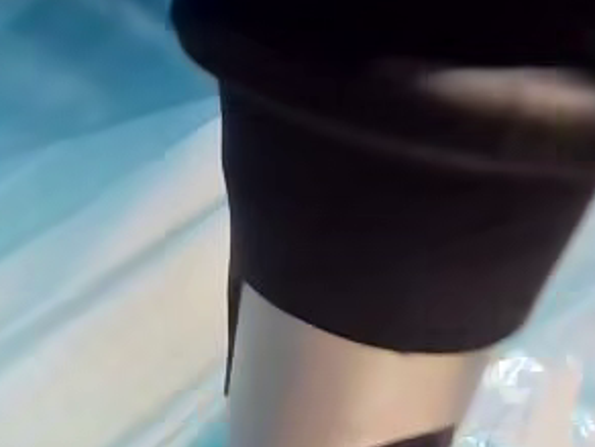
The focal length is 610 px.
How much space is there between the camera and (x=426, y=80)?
0.205 feet

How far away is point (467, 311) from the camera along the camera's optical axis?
8.4 cm

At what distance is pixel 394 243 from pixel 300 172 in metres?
0.014

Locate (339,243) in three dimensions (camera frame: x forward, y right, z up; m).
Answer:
(0.077, 0.005, -0.002)

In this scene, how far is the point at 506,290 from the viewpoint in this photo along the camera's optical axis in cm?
8.5

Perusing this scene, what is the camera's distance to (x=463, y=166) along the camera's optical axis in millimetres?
68

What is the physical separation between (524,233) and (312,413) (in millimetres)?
38

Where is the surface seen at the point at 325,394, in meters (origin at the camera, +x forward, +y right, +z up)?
(0.090, 0.003, -0.023)

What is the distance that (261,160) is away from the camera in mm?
75

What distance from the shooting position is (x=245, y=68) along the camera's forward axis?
6.8 centimetres

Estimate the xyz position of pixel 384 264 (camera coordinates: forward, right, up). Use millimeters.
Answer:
(78, 10, -5)

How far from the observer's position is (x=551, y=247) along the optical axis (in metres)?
0.085

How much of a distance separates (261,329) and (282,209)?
0.83 inches

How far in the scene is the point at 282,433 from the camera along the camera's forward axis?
96 mm

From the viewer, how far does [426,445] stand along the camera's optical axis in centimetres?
9.8
